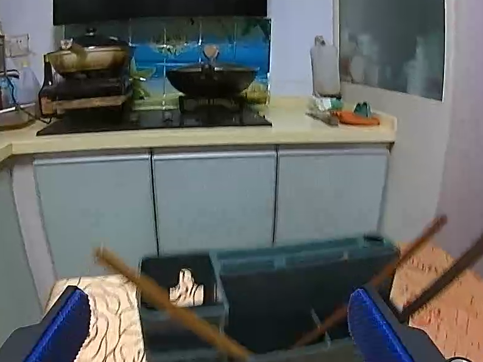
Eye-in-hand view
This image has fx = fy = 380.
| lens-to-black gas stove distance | 130.2 centimetres |
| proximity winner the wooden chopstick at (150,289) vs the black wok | the wooden chopstick |
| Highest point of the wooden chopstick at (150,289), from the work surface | 22.4 centimetres |
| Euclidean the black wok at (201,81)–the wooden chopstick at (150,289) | 103.6 centimetres |
